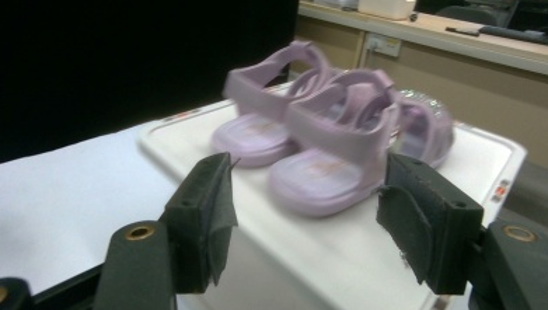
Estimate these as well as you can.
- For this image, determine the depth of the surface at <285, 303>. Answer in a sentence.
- The distance from the camera to the surface at <285, 303> is 30.8 cm.
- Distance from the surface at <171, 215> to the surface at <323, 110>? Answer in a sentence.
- A straight line from the surface at <323, 110> to the surface at <171, 215> would be 14.4 cm long.
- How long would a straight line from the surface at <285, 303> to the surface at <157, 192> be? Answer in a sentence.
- Going straight from the surface at <285, 303> to the surface at <157, 192> covers 24.6 cm.
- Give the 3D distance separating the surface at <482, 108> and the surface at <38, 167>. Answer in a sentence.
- The 3D distance between the surface at <482, 108> and the surface at <38, 167> comes to 150.3 cm.
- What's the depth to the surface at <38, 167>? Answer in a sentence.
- Measured from the camera, the surface at <38, 167> is 47.4 cm away.
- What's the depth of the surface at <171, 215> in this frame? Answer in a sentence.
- The surface at <171, 215> is at a depth of 6.9 cm.
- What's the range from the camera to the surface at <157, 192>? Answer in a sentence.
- Measured from the camera, the surface at <157, 192> is 44.5 cm away.
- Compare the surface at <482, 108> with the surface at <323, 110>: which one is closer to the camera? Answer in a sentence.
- Out of the surface at <482, 108> and the surface at <323, 110>, closest to the camera is the surface at <323, 110>.
